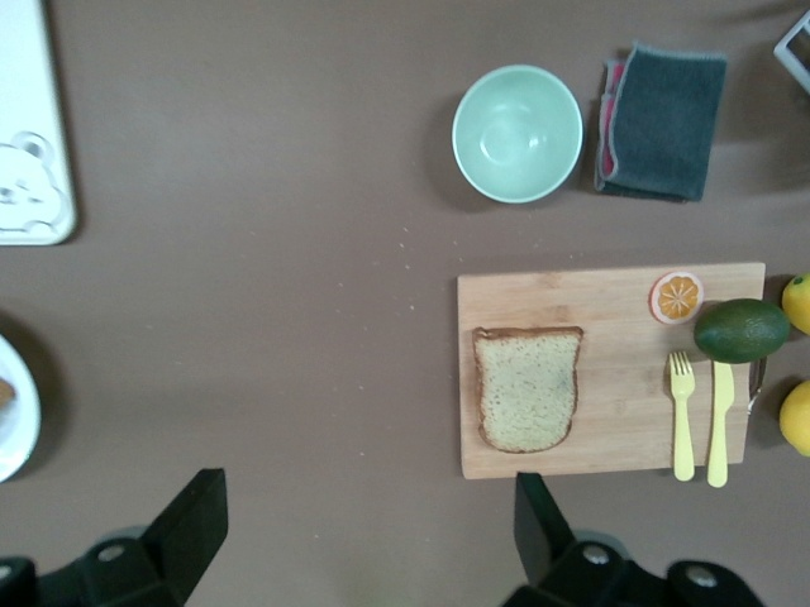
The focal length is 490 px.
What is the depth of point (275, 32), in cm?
47.4
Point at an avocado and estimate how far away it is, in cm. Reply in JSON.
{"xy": [738, 329], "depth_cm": 47.2}
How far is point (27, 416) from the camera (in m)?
0.528
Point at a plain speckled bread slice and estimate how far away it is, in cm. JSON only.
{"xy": [524, 366], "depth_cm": 52.5}
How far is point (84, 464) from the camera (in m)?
0.573
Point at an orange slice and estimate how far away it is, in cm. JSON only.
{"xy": [676, 296], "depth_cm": 51.7}
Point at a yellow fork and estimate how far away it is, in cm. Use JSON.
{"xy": [681, 378], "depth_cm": 53.2}
